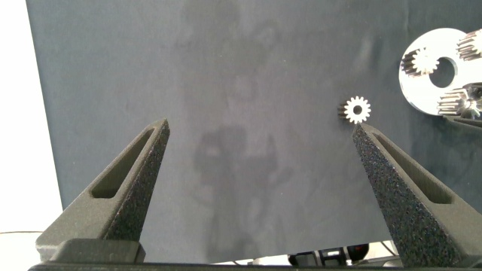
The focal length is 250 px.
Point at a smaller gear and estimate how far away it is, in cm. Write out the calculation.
Position in the image: (354, 109)
Edge pixels: (349, 121), (360, 97)
Size in the image = sqrt((360 - 349)**2 + (121 - 97)**2) = 26 px
Real size ~ 4.2 cm
Depth = focal length * real size / size in the image = 250 * 4.2 / 26 = 40.4 cm
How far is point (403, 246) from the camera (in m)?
0.086
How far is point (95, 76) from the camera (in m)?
0.378
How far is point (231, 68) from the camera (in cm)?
38.9
